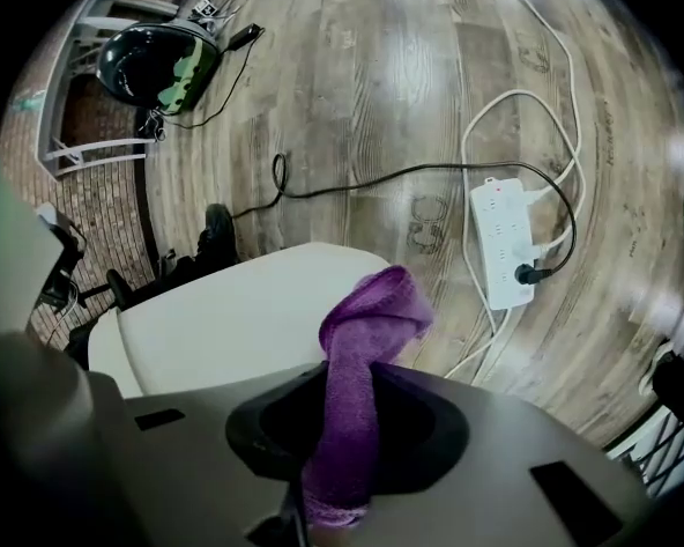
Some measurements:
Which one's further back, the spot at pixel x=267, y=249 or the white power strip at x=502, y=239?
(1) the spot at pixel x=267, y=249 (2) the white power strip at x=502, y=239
(1)

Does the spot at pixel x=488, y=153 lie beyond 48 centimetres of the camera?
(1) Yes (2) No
(2)

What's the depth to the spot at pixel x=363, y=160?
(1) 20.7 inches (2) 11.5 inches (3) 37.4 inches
(2)

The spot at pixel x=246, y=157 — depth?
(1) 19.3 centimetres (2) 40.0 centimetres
(2)

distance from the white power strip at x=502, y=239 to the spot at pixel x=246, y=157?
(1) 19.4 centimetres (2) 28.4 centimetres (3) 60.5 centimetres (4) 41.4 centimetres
(3)

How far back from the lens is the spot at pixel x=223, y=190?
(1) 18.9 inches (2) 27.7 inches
(1)

